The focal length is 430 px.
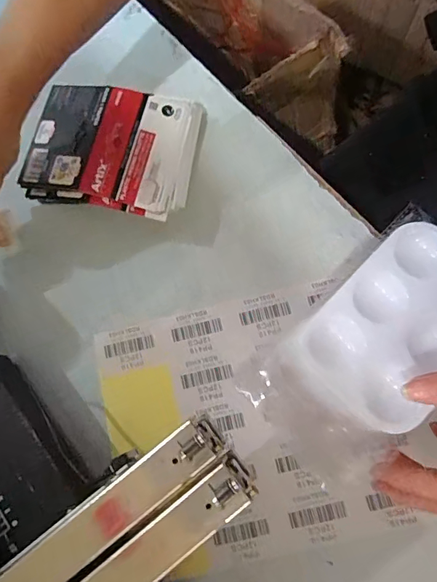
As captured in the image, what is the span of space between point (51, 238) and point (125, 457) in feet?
0.707

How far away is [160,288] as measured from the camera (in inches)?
14.80

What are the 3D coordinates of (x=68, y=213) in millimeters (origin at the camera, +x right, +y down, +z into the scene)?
(-137, -70, 390)

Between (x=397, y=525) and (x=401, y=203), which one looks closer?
(x=397, y=525)

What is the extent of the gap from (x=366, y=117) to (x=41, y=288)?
689 millimetres

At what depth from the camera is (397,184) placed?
0.497m

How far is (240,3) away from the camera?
61.8 centimetres

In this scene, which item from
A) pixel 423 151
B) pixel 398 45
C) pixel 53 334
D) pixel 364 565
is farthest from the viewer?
pixel 398 45

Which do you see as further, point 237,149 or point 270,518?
point 237,149

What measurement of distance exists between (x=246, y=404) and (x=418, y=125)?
0.365 metres

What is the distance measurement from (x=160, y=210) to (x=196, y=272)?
0.062 metres

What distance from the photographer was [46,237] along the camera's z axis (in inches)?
15.35

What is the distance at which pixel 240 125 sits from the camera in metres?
0.407

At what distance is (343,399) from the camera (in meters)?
0.261

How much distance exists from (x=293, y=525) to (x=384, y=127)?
16.60 inches

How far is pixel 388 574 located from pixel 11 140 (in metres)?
0.425

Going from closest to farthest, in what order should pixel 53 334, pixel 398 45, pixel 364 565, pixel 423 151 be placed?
pixel 364 565 → pixel 53 334 → pixel 423 151 → pixel 398 45

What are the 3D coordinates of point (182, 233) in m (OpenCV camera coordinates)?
(-0.032, -0.051, 0.383)

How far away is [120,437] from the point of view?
1.130 ft

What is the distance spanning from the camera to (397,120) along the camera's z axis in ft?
1.582

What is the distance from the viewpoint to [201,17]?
74.3 cm

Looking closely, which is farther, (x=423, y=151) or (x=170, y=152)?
(x=423, y=151)

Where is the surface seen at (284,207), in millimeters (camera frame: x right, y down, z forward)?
(60, -75, 387)
